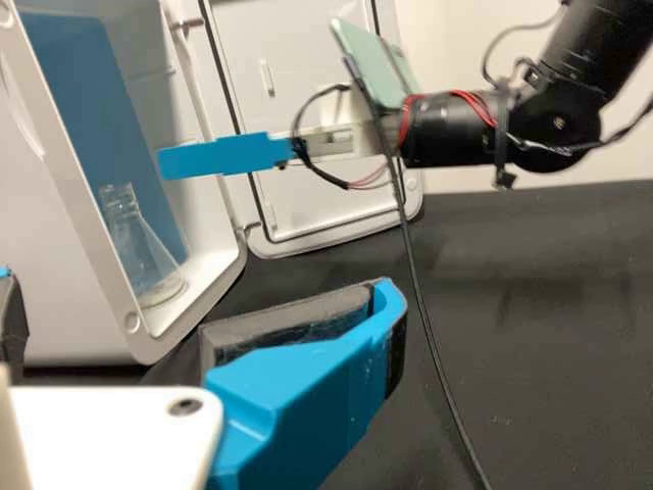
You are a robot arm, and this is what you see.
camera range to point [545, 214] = 596 mm
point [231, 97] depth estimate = 576 mm
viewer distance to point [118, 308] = 412 mm
